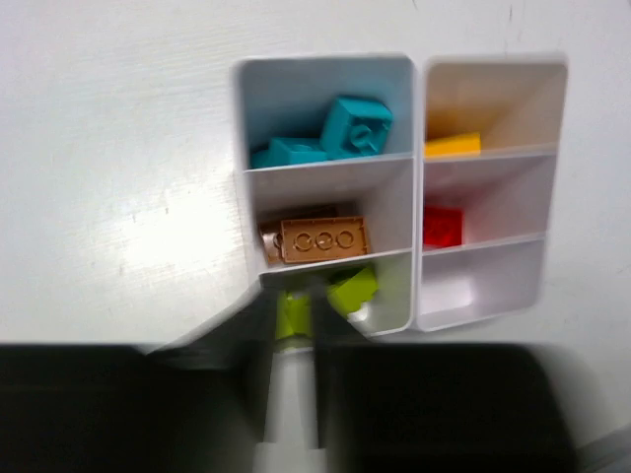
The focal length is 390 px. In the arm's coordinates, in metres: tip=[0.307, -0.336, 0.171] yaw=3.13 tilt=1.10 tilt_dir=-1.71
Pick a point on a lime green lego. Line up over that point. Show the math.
Lime green lego: pixel (347, 295)
Going straight down, the gripper lands at: (250, 300)
Gap right in the image ≈ 0.060 m
Gap up in the image ≈ 0.003 m
Image right, in the arm's axes = (cos(yaw), sin(yaw)) = (cos(3.13), sin(3.13)) = (-1.000, 0.012)
Image up, in the arm's axes = (-sin(yaw), cos(yaw)) = (-0.012, -1.000)
Move = gap right × image right + gap up × image up = 0.060 × (-1.000, 0.012) + 0.003 × (-0.012, -1.000) = (-0.060, -0.002) m
New position = tip + move = (0.307, -0.336) + (-0.060, -0.002) = (0.247, -0.338) m
Length of the move = √((-0.060)² + (-0.002)²) = 0.060 m
Lined up already (within 0.02 m)? 0.060 ≥ 0.02, so no
